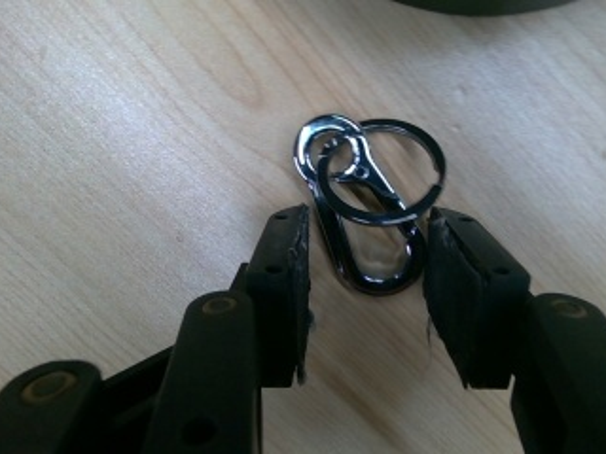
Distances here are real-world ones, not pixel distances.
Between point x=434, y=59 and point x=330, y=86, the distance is 27 millimeters.
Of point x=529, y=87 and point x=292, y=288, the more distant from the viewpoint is point x=529, y=87.
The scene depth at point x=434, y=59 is 100 millimeters.
